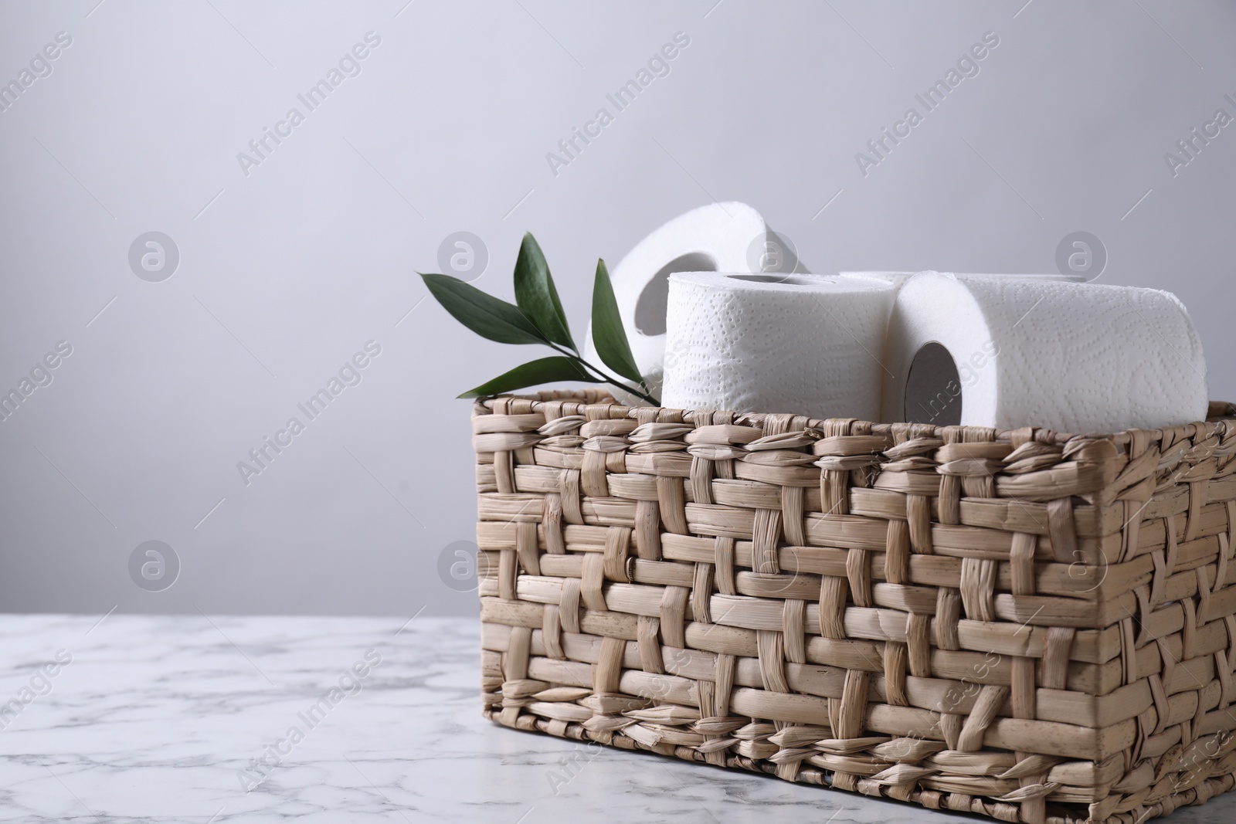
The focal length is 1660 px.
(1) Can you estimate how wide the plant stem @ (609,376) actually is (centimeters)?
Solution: 0.4 centimeters
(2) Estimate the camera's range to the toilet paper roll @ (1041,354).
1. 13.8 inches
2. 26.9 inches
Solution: 2
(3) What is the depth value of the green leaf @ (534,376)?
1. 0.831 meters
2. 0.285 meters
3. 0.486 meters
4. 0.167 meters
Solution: 1
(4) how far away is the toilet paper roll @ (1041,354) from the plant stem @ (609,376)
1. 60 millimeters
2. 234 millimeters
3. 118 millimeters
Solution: 2
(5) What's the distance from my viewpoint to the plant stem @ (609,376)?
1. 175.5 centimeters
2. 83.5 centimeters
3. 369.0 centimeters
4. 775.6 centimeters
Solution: 2
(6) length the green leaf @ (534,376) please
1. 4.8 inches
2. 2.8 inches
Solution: 2
